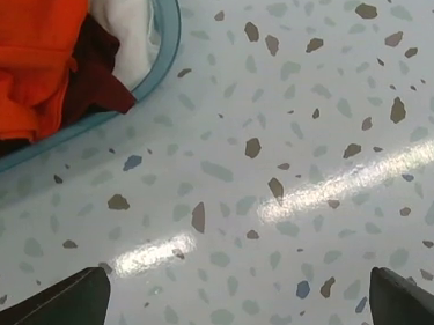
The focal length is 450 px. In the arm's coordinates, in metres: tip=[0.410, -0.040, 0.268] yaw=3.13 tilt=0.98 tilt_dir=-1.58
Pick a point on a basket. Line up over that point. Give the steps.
Basket: at (170, 30)
Going straight down, the gripper lands at: (249, 269)
Error right in the picture ≈ -0.060 m
Error up in the picture ≈ 0.180 m
Picture right, in the arm's axes = (cos(yaw), sin(yaw)) = (cos(3.13), sin(3.13)) = (-1.000, 0.012)
Picture up, in the arm's axes = (-sin(yaw), cos(yaw)) = (-0.012, -1.000)
Move = error right × picture right + error up × picture up = -0.060 × (-1.000, 0.012) + 0.180 × (-0.012, -1.000) = (0.058, -0.181) m
Target = tip + move = (0.410, -0.040) + (0.058, -0.181) = (0.468, -0.221) m
Length of the move = √(0.058² + (-0.181)²) = 0.190 m
Lined up before moving (within 0.02 m)? 0.190 ≥ 0.02, so no
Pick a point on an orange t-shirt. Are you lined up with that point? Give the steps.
Orange t-shirt: at (1, 14)
Going straight down, the gripper lands at: (249, 269)
Error right in the picture ≈ -0.156 m
Error up in the picture ≈ 0.160 m
Picture right, in the arm's axes = (cos(yaw), sin(yaw)) = (cos(3.13), sin(3.13)) = (-1.000, 0.012)
Picture up, in the arm's axes = (-sin(yaw), cos(yaw)) = (-0.012, -1.000)
Move = error right × picture right + error up × picture up = -0.156 × (-1.000, 0.012) + 0.160 × (-0.012, -1.000) = (0.154, -0.162) m
Target = tip + move = (0.410, -0.040) + (0.154, -0.162) = (0.564, -0.202) m
Length of the move = √(0.154² + (-0.162)²) = 0.224 m
Lined up (within 0.02 m)? 0.224 ≥ 0.02, so no
